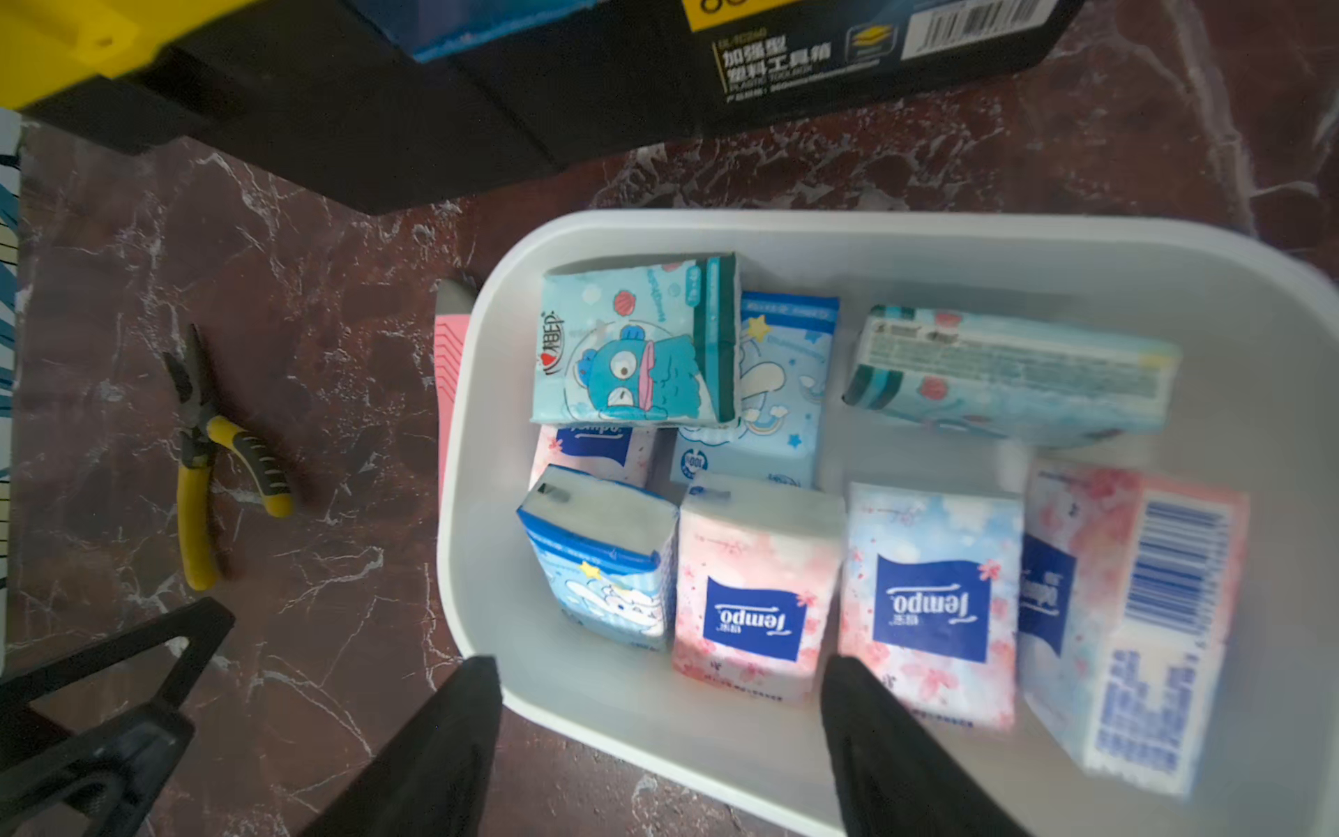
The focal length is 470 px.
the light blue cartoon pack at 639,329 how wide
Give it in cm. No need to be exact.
Something like 7 cm.
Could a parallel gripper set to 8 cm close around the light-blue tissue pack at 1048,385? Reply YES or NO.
YES
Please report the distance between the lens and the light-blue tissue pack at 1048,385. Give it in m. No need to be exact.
That's 0.13 m.
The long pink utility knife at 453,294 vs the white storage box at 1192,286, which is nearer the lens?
Pretty sure it's the white storage box.
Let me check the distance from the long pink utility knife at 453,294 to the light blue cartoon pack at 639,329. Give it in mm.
131 mm or so.
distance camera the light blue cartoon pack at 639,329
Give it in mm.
Depth: 160 mm.
